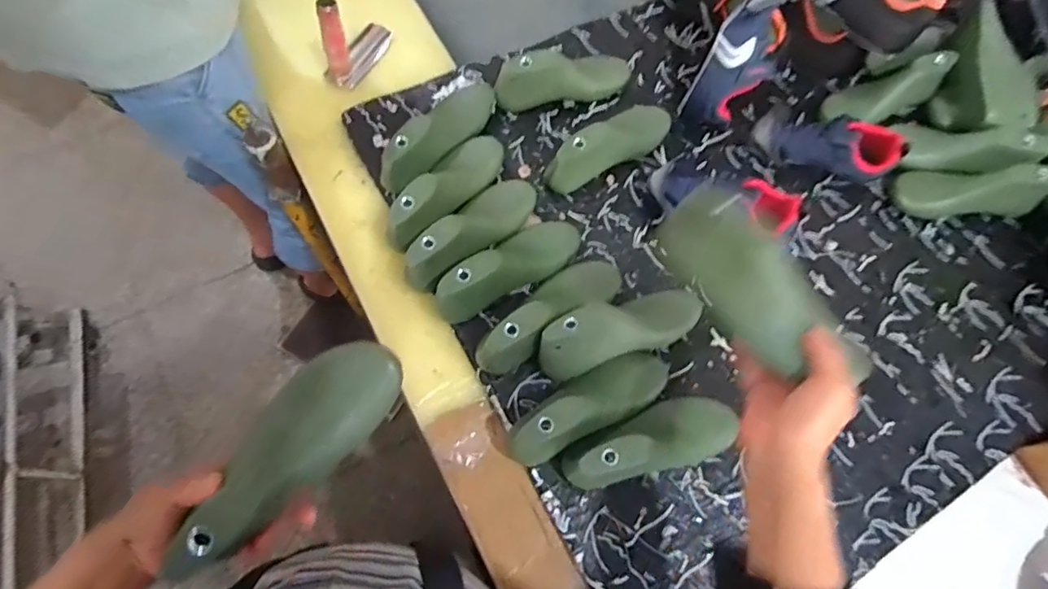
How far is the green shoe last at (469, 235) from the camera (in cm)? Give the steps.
Edges: (405, 275), (533, 187)
Physical size ≈ 18.8 cm
Size in pixels = √((533 − 405)² + (275 − 187)²) = 155 px
Focal length ≈ 560 px
Depth = focal length × physical size ÷ size in pixels = 560 × 18.8 ÷ 155 = 67.9 cm
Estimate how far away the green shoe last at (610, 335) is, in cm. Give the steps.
Edges: (538, 358), (702, 302)
Physical size ≈ 19.5 cm
Size in pixels = √((702 − 538)² + (358 − 302)²) = 173 px
Depth = focal length × physical size ÷ size in pixels = 560 × 19.5 ÷ 173 = 63.1 cm
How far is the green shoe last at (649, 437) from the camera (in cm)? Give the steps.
Edges: (560, 462), (738, 419)
Physical size ≈ 19.1 cm
Size in pixels = √((738 − 560)² + (462 − 419)²) = 183 px
Depth = focal length × physical size ÷ size in pixels = 560 × 19.1 ÷ 183 = 58.4 cm
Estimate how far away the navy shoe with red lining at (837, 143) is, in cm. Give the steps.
Edges: (754, 124), (902, 158)
Physical size ≈ 20.2 cm
Size in pixels = √((902 − 754)² + (158 − 124)²) = 152 px
Depth = focal length × physical size ÷ size in pixels = 560 × 20.2 ÷ 152 = 74.4 cm
